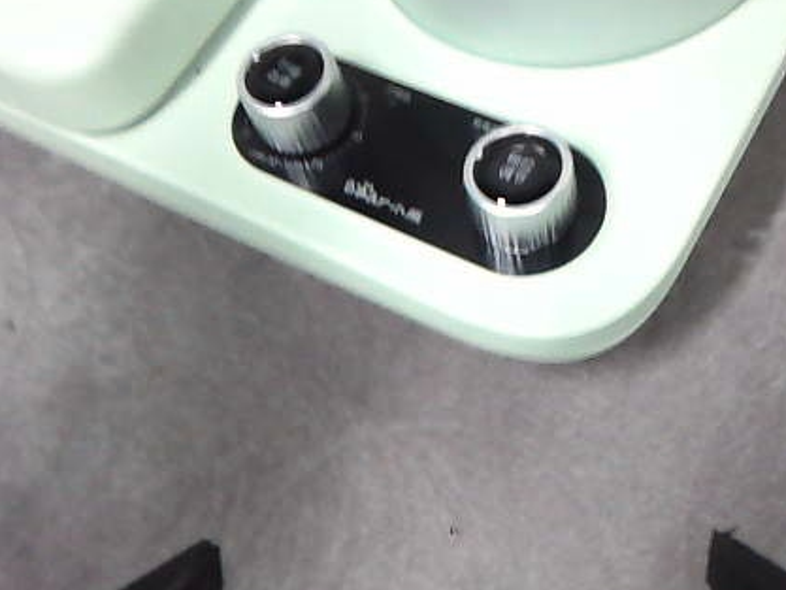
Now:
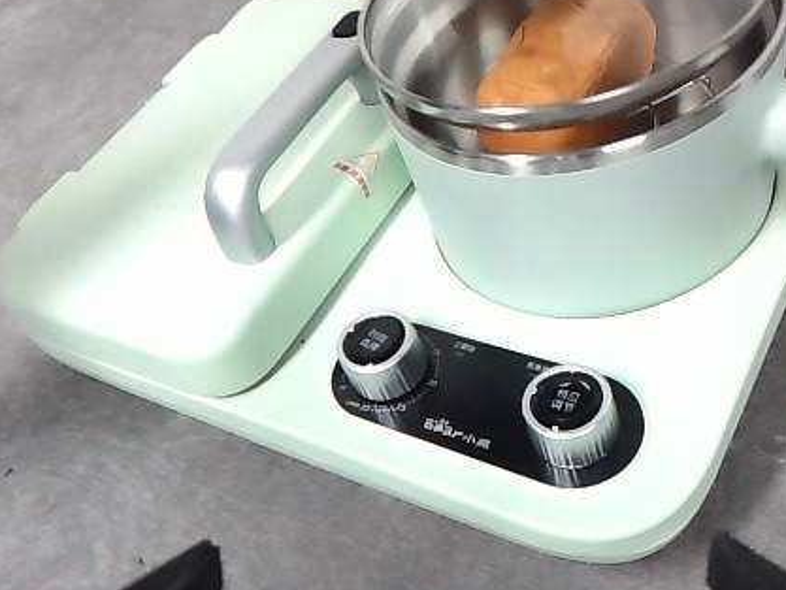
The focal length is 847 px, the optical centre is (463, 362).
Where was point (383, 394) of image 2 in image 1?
[295, 146]
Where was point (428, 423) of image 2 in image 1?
[349, 185]
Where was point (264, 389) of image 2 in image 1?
[150, 128]
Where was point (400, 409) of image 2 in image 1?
[315, 167]
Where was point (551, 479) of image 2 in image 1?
[491, 264]
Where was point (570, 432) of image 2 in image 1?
[518, 208]
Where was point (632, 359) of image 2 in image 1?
[598, 124]
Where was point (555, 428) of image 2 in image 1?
[500, 202]
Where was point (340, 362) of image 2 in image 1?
[242, 100]
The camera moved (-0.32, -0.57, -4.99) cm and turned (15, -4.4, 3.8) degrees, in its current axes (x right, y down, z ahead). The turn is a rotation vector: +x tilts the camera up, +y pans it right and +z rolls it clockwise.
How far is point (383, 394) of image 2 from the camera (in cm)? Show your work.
Match in image 1: (295, 146)
Lens distortion: small
Corrected for the turn = (295, 146) rotated by (-15, 4.4, -3.8) degrees = (360, 382)
Disparity in x = 360 - 383 = -23 px
Pixels from centre = 360 - 463 = -103 px
Depth = (focal length * move right - pixels from centre * move ahead) / disparity = (847 * (-0.32) - (-103) * (-4.99)) / (-23) = (-271.04 - 513.97) / (-23) = -785.01 / (-23) = 34.1 cm
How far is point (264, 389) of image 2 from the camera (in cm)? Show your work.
Match in image 1: (150, 128)
Lens distortion: small
Corrected for the turn = (150, 128) rotated by (-15, 4.4, -3.8) degrees = (224, 376)
Disparity in x = 224 - 264 = -40 px
Pixels from centre = 224 - 463 = -239 px
Depth = (focal length * move right - pixels from centre * move ahead) / disparity = (847 * (-0.32) - (-239) * (-4.99)) / (-40) = (-271.04 - 1192.61) / (-40) = -1463.65 / (-40) = 36.6 cm
